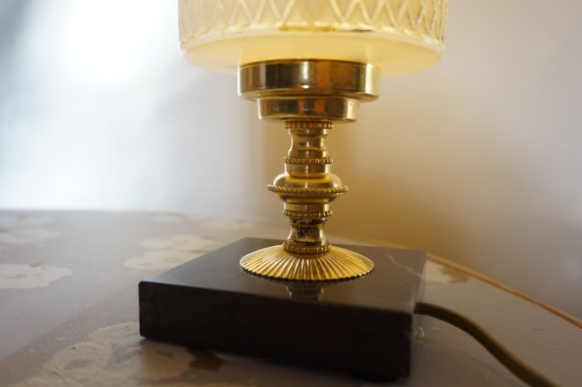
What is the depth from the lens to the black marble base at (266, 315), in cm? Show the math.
Edge pixels: (139, 284), (413, 323)
Physical size parallel to the image plane ≈ 13.0 cm
Size in pixels = sqrt((413 - 139)^2 + (323 - 284)^2) = 277 px
Focal length ≈ 450 px
Depth = focal length * physical size / size in pixels = 450 * 13.0 / 277 = 21.1 cm
